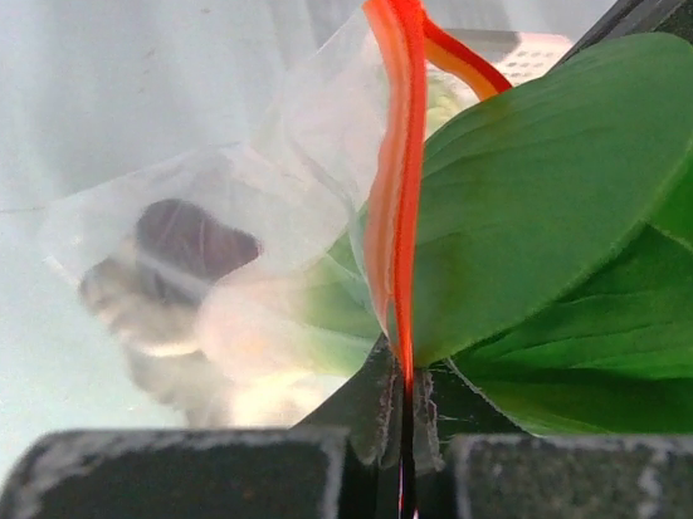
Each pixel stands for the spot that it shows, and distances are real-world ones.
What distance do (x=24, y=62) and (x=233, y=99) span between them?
0.434ft

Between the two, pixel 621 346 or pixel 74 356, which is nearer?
pixel 621 346

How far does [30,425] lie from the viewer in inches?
13.44

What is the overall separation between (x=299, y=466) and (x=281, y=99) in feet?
1.407

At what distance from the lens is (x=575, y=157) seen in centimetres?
10.6

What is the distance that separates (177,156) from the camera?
405mm

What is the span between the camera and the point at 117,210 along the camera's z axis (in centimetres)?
38.4

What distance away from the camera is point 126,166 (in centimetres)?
39.3

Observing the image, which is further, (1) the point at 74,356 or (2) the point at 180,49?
(2) the point at 180,49

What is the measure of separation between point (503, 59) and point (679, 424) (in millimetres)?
392

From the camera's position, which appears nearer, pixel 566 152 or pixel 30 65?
pixel 566 152

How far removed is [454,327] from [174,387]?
304mm

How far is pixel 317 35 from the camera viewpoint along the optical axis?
1.531 ft

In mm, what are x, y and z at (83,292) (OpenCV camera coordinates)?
(-165, 21, 367)

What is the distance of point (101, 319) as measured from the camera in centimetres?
36.6

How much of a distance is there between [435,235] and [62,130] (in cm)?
34.7

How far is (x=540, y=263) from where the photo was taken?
98 mm

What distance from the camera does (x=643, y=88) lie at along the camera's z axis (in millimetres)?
104

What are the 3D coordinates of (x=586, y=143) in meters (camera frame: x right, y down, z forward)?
(0.050, -0.024, 0.107)

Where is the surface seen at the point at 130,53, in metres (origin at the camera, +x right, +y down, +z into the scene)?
(-0.152, -0.147, 0.412)

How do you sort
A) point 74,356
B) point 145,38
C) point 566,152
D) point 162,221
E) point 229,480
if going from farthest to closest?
point 145,38 > point 162,221 > point 74,356 > point 566,152 > point 229,480

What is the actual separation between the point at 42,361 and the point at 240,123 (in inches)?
8.25

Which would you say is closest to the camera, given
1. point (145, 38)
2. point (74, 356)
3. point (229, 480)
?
point (229, 480)
